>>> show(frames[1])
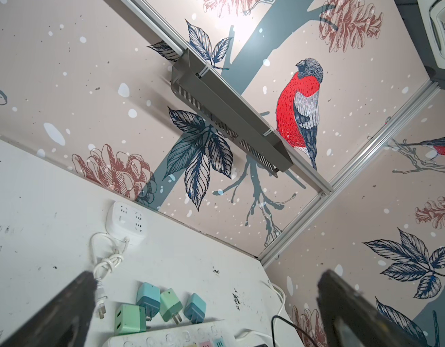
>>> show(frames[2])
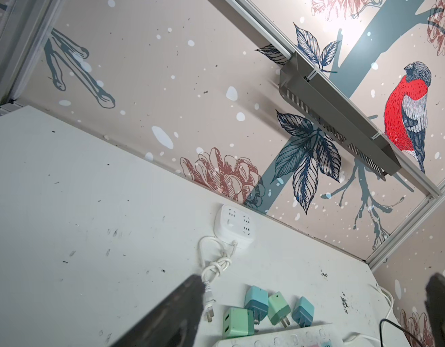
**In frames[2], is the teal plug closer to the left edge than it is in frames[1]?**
No

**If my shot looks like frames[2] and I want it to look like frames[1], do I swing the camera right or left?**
Right

